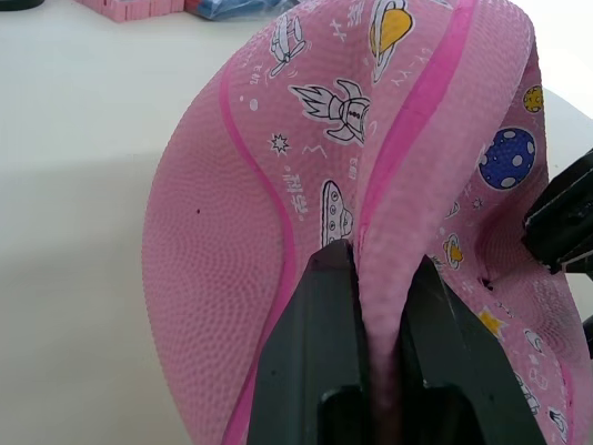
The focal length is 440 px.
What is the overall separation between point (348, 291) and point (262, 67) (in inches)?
3.06

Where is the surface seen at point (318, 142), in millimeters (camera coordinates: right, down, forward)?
(6, -21, 115)

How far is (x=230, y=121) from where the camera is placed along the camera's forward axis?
0.126m

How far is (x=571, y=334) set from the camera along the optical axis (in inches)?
5.86

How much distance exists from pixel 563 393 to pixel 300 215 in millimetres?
97

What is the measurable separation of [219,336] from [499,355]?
0.072m

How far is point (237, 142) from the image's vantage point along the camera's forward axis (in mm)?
125

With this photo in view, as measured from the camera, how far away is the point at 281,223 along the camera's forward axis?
12.1 cm

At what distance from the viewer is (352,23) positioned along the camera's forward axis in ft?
0.328

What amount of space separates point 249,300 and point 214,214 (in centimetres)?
2.9

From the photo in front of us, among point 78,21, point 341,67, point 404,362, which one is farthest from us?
point 78,21

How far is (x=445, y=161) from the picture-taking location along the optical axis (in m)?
0.066

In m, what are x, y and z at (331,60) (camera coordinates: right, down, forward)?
(0.009, -0.041, 0.109)

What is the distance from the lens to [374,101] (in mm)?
77

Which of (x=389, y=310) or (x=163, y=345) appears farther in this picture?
(x=163, y=345)

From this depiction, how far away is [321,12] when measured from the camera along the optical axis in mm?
108

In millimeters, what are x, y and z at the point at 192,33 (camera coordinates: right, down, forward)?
(-98, -178, 413)

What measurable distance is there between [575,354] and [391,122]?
0.125m

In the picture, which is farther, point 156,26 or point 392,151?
point 156,26

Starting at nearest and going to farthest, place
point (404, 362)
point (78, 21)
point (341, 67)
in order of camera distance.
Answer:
point (404, 362), point (341, 67), point (78, 21)

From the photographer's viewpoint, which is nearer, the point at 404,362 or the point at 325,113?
the point at 404,362

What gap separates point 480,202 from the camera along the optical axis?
0.165 m
